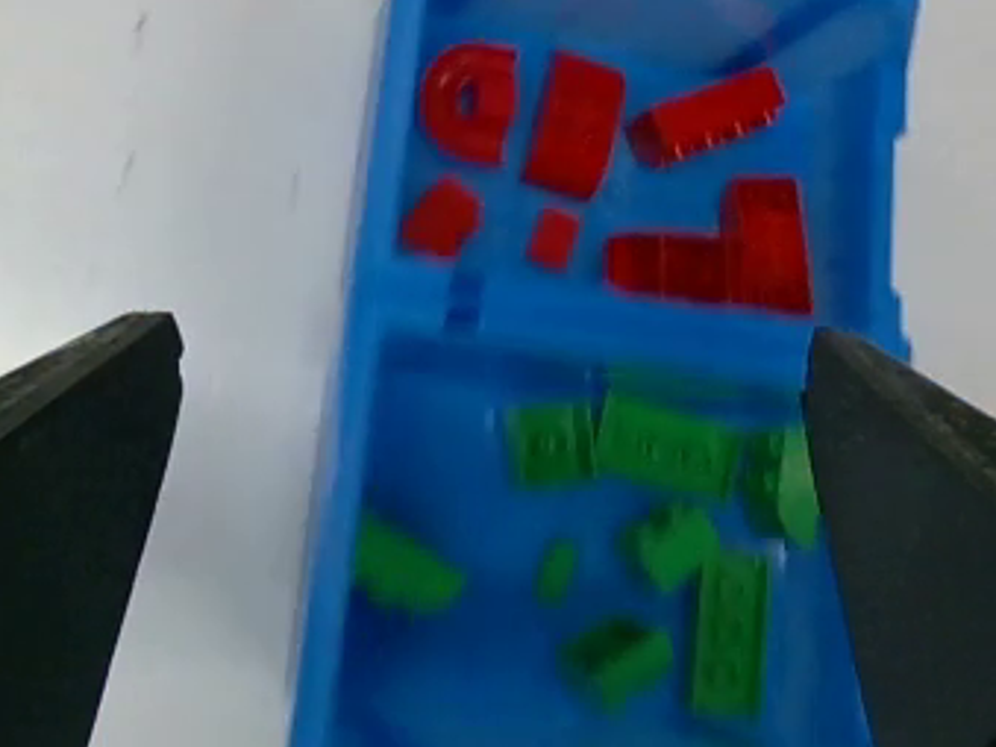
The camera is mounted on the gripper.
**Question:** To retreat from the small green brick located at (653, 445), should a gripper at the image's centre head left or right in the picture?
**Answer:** left

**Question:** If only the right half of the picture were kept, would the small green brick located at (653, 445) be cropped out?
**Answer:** no

